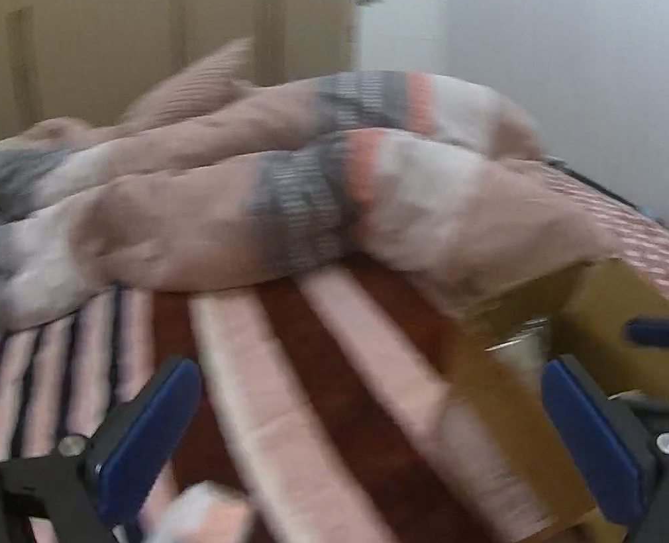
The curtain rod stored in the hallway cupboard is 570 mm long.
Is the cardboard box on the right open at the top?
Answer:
Yes, the cardboard box is open at the top.
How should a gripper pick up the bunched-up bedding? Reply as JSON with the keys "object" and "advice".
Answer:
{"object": "bunched-up bedding", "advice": "Pinch a raised fold of the fabric and lift slowly so it doesn't drag other things along."}
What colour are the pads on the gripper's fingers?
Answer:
Dark blue
Using depth, how far is the box @ [513, 420] from the point at [562, 467]? Answer in mm.
Answer:
approx 44 millimeters
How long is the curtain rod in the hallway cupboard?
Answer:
The curtain rod is 570 mm long.
